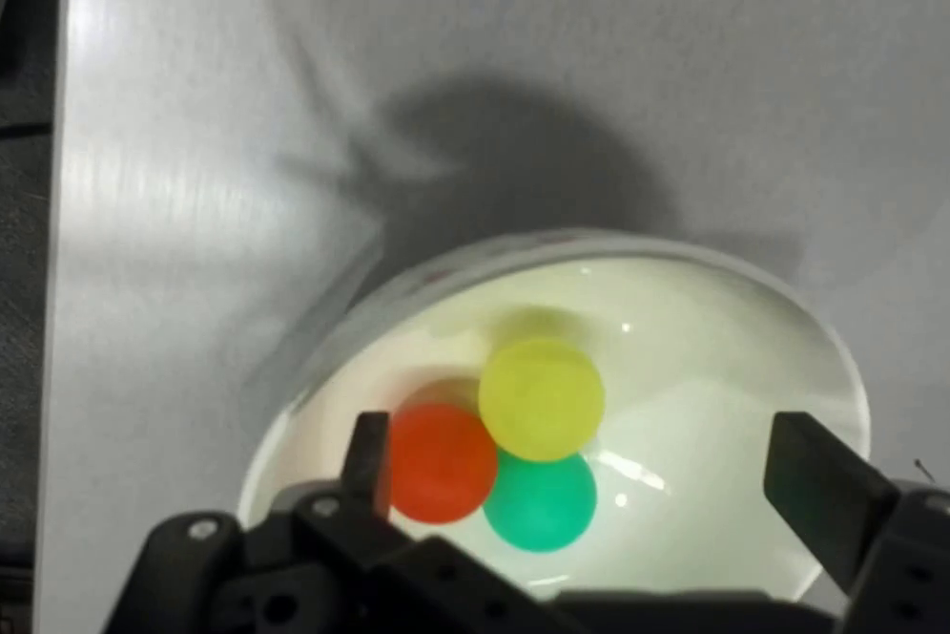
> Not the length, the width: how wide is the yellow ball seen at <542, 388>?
Approx. 1.6 inches
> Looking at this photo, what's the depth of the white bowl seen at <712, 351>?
Approx. 8.9 inches
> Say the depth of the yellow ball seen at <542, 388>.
Approx. 8.6 inches
